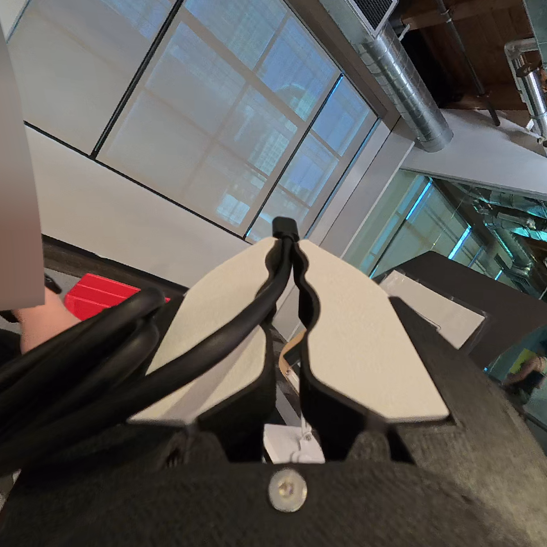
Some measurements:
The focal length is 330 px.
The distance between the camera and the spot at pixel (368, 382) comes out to 7 cm.
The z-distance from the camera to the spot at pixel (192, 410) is 7 cm.
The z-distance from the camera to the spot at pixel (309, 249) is 12 cm.
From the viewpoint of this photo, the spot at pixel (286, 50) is 303 cm away.
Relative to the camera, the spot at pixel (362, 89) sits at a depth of 344 cm.
